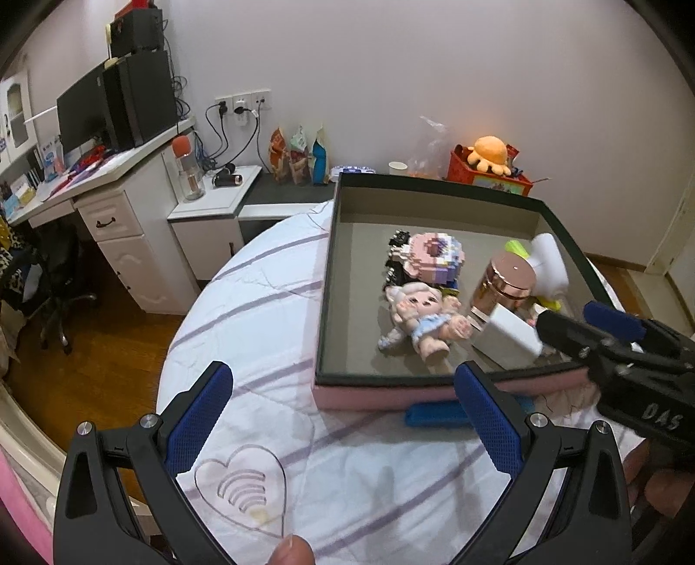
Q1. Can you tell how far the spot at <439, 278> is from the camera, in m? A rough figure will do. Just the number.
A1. 0.22

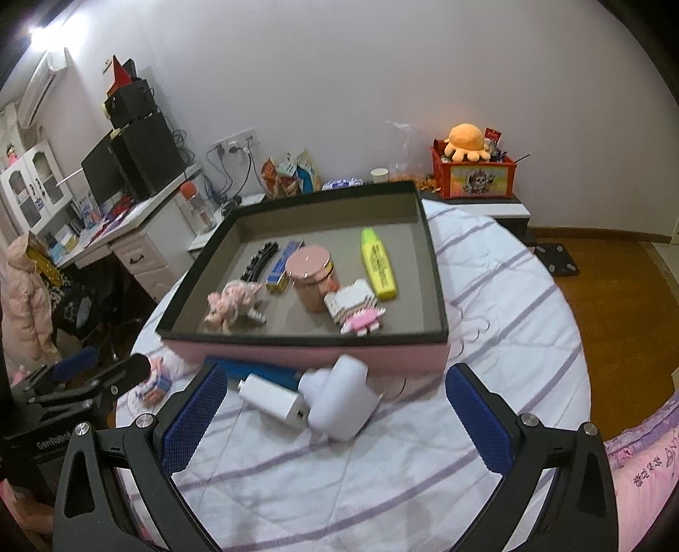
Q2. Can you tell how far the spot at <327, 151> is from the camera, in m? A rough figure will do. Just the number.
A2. 1.07

